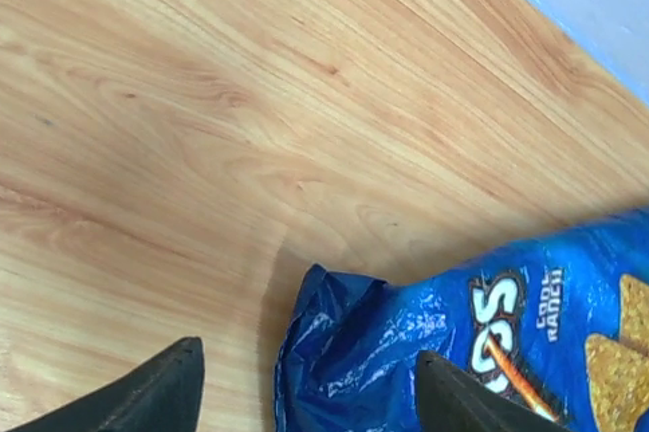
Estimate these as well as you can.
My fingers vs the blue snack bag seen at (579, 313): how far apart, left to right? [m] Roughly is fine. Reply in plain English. About 0.13 m right, I think.
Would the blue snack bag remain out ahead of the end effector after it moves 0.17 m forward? No
